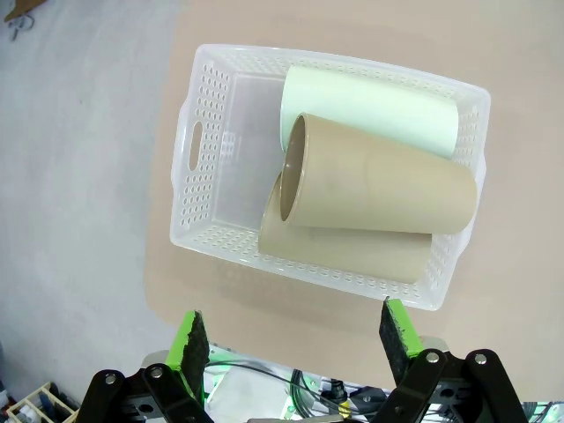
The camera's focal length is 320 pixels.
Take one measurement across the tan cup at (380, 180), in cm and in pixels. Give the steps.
Real span ≈ 7.4 cm
Edge pixels: (370, 229), (390, 139)
Span in the image = √((390 - 370)² + (229 - 139)²) = 92 px
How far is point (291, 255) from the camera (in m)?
0.301
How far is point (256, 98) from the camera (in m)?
0.356
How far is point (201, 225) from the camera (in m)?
0.377
